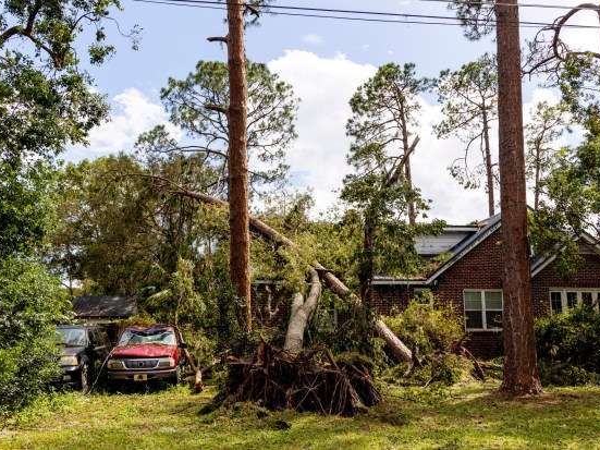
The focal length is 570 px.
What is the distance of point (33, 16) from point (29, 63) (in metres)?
1.29

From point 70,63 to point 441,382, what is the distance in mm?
12690

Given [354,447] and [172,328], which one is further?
[172,328]

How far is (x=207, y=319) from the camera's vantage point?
15457 millimetres

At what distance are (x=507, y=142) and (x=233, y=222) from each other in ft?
22.8

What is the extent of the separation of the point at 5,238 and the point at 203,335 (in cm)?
655

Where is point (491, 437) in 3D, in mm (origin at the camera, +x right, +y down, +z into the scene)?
(2671, 2959, 7941)

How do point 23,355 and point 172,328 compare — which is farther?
point 172,328

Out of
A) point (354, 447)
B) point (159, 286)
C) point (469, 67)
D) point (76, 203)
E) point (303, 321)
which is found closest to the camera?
point (354, 447)

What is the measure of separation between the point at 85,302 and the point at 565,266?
23.7 metres

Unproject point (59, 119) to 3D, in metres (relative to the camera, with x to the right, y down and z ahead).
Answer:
(-6.50, -2.85, 15.51)

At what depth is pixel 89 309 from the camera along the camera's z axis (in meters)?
28.4

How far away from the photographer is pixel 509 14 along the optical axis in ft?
39.7

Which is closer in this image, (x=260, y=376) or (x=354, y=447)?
(x=354, y=447)

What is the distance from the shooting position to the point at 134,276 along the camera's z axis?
3642 centimetres

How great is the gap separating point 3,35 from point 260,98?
1408 cm

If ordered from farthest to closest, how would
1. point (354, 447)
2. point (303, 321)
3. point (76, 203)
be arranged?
point (76, 203) > point (303, 321) > point (354, 447)

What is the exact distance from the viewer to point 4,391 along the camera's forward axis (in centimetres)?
1015

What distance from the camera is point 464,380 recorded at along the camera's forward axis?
13842 mm

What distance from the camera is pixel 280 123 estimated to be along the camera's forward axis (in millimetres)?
28684

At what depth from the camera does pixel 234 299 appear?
547 inches

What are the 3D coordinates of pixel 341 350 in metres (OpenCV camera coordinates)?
(0.96, 2.90, 13.23)

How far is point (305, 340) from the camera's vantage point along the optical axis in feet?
49.1
